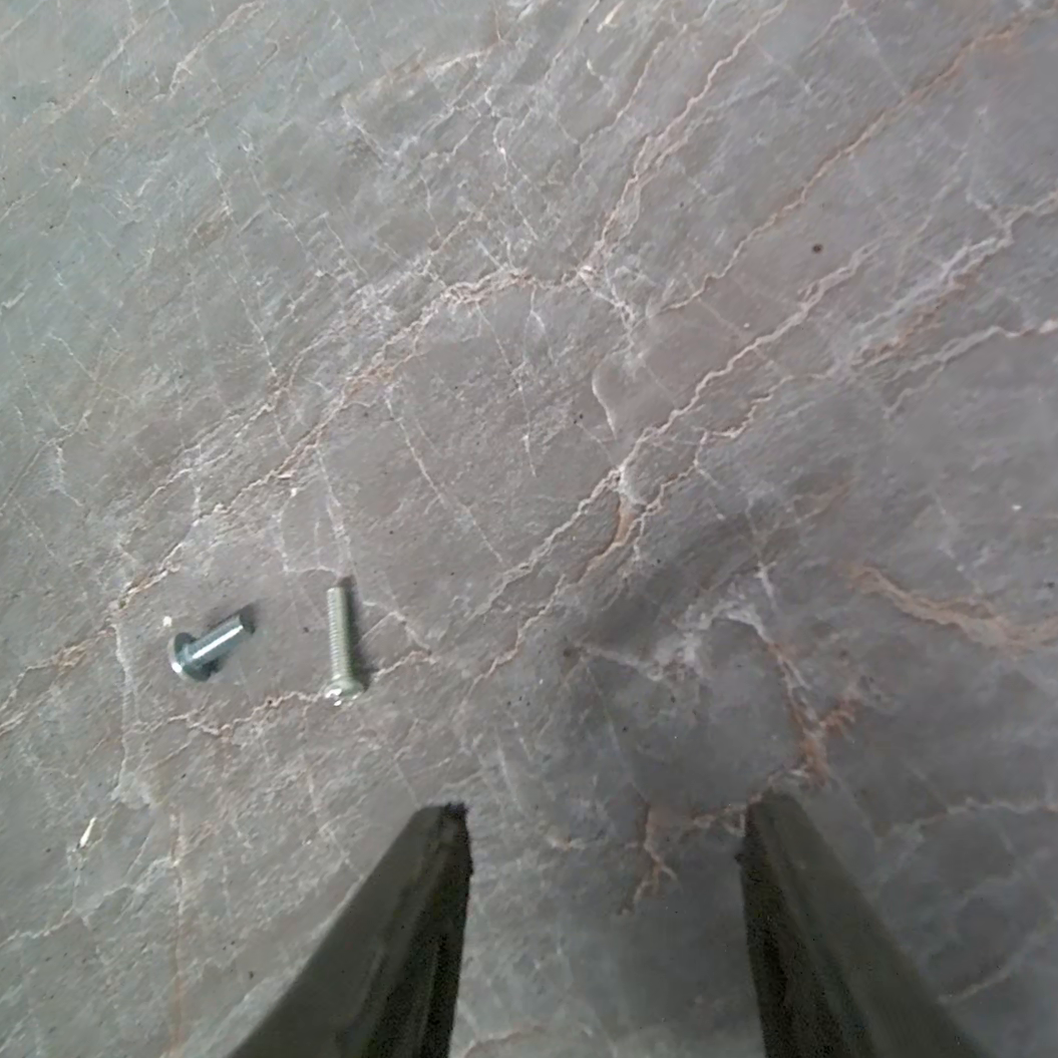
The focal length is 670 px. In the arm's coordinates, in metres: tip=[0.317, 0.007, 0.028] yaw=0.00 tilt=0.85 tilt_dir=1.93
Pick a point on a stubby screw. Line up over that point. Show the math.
Stubby screw: pixel (347, 682)
Going straight down, the gripper lands at: (651, 835)
Error right in the picture ≈ -0.066 m
Error up in the picture ≈ 0.023 m
Picture right, in the arm's axes = (cos(yaw), sin(yaw)) = (cos(0.00), sin(0.00)) = (1.000, 0.000)
Picture up, in the arm's axes = (-sin(yaw), cos(yaw)) = (0.000, 1.000)
Move = error right × picture right + error up × picture up = -0.066 × (1.000, 0.000) + 0.023 × (0.000, 1.000) = (-0.066, 0.023) m
New position = tip + move = (0.317, 0.007) + (-0.066, 0.023) = (0.251, 0.030) m
Distance to move = √((-0.066)² + 0.023²) = 0.070 m
Lined up before moving (within 0.02 m)? 0.070 ≥ 0.02, so no
